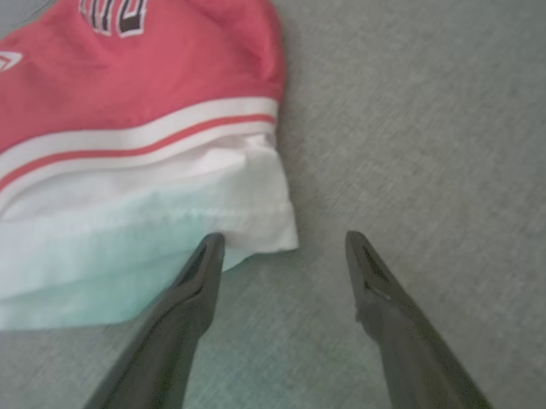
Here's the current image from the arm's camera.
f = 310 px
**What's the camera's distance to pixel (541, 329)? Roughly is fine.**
About 4 in.

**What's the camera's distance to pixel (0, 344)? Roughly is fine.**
About 6 in.

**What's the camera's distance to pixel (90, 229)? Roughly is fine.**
About 4 in.

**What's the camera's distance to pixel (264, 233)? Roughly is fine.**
About 4 in.

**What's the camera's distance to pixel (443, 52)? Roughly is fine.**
About 5 in.

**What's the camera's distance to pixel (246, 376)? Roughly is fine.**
About 4 in.

